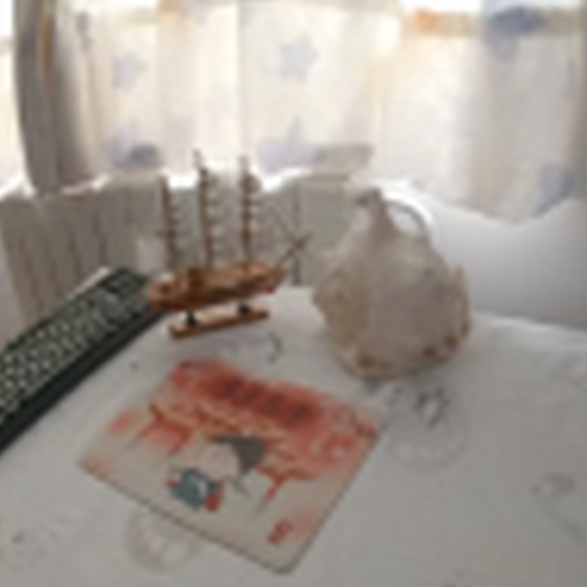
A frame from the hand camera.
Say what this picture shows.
A blurry view of a white-covered table with a model ship, a large shell-like object, a keyboard and a colourful mat in front of a curtained window.
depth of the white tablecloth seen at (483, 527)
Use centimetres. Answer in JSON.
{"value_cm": 41.8}
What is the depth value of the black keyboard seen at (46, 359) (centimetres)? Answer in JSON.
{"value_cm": 61.3}
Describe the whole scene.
A table with a white covering holds a model sailing ship, a large pale shell-like object, a black keyboard and a flat mat with a red and white cartoon-style design. Behind the table is a pale radiator, and light comes through curtains with a star pattern.
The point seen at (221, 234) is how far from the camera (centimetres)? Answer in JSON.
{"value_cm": 65.3}
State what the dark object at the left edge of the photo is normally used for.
Typing on a computer
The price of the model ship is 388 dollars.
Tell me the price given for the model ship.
388 dollars
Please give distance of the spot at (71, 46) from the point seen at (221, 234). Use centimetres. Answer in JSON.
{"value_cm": 51.5}
